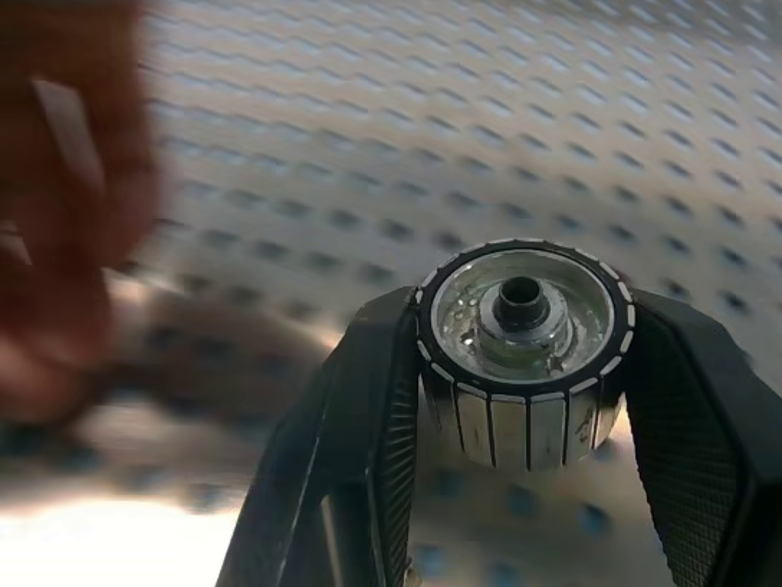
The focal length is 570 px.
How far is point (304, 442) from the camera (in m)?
0.06
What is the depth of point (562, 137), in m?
0.20
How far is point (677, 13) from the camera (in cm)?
26.5
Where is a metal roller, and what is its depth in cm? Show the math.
Pixel: (525, 330)
Edges: (525, 240), (525, 468)
Apparent size = 468 - 240 = 228 px
True size: about 3.7 cm
Distance from the camera = focal length * true size / apparent size = 570 * 3.7 / 228 = 9.2 cm
